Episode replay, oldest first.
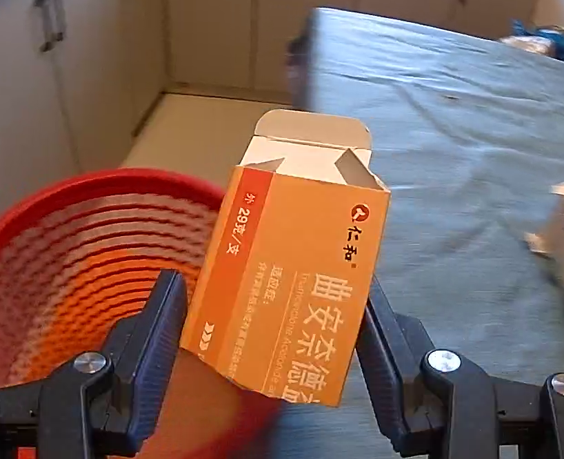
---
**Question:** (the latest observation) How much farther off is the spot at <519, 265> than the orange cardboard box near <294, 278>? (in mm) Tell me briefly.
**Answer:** 151 millimetres more distance.

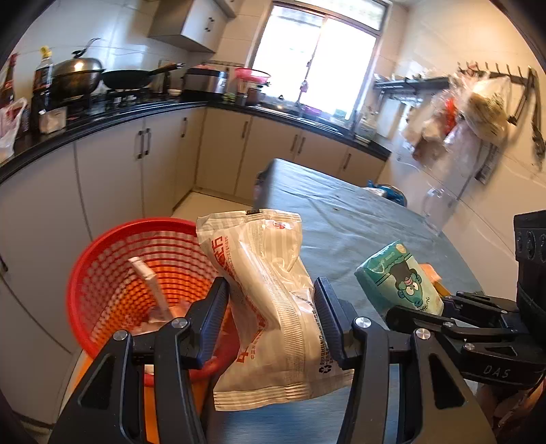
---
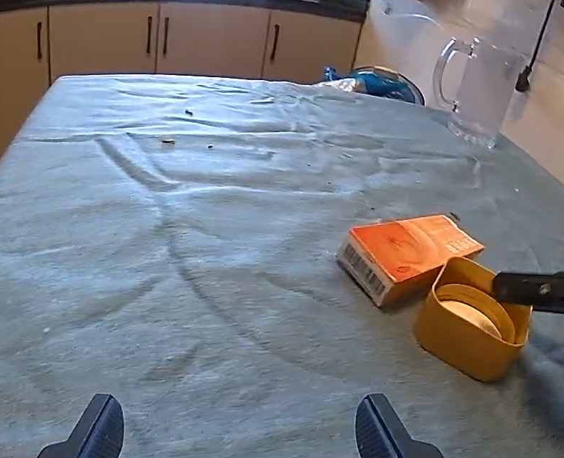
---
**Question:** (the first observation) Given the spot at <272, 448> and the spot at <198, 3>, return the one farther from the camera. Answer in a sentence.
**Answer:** The spot at <198, 3> lies farther out.

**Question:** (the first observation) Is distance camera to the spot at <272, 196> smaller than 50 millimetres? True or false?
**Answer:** false

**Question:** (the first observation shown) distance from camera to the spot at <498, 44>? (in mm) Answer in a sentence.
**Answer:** Its depth is about 563 millimetres.

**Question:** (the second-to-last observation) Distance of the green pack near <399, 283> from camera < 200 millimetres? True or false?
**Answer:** true

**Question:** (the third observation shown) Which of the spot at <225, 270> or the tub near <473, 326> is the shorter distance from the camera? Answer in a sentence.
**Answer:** The tub near <473, 326> is closer.

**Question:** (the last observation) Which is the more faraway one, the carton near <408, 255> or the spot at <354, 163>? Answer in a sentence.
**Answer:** That would be the spot at <354, 163>.

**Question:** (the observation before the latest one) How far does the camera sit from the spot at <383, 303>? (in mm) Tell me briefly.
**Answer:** 133 millimetres or so.

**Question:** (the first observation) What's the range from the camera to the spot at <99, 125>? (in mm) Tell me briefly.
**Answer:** Around 1149 millimetres.

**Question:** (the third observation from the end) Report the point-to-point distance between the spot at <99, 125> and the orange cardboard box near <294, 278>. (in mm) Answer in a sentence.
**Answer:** The distance is about 1217 millimetres.

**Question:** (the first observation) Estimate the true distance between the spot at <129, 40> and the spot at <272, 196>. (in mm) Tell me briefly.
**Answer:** Best guess: 1345 millimetres.

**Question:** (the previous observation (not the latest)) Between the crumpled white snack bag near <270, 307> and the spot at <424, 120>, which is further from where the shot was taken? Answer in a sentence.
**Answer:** The farther one is the spot at <424, 120>.

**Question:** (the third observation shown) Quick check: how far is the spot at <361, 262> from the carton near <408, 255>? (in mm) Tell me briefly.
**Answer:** Looks like 32 millimetres.

